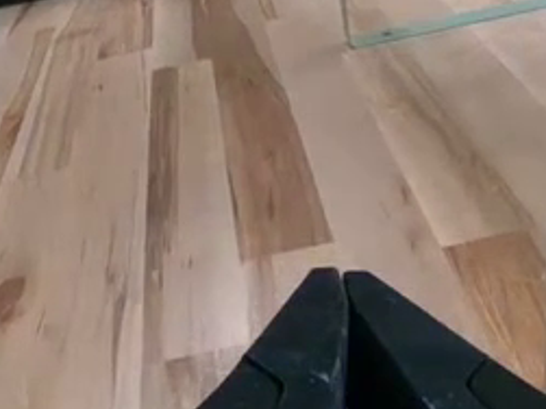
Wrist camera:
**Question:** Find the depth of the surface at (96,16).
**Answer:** 0.627 meters

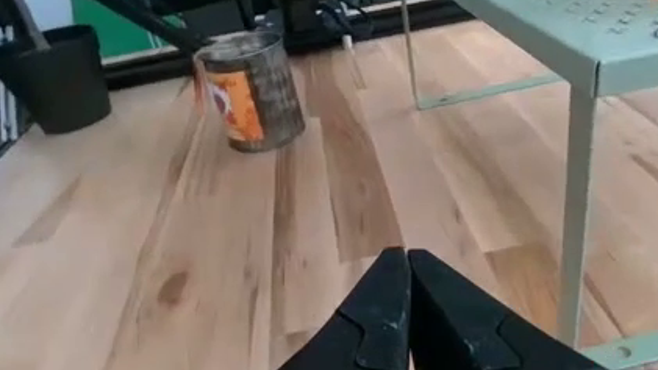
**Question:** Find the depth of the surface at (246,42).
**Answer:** 0.476 meters

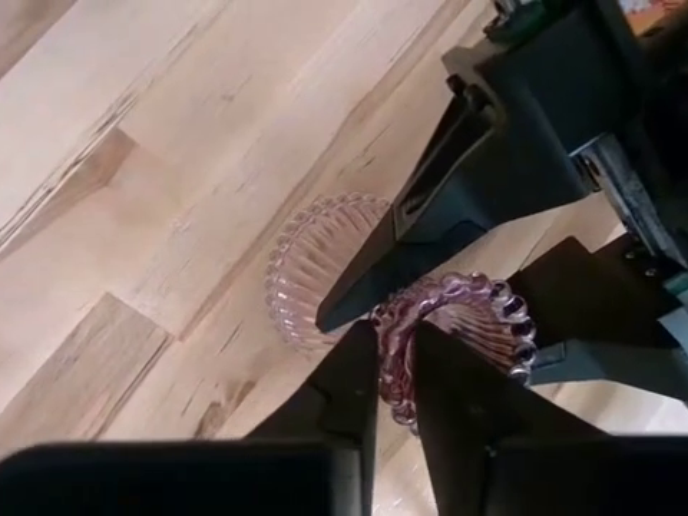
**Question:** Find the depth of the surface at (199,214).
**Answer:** 0.231 meters

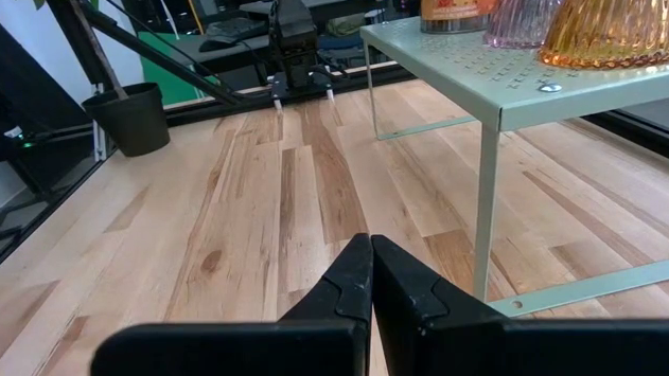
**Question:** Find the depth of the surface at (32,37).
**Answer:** 1.940 meters

